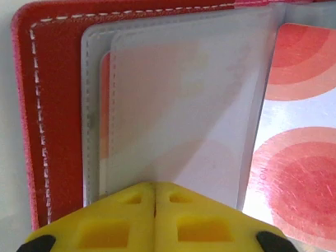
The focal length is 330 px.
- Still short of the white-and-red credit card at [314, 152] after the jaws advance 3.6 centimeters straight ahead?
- No
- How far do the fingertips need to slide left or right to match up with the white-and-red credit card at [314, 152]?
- Right by 5.3 centimeters
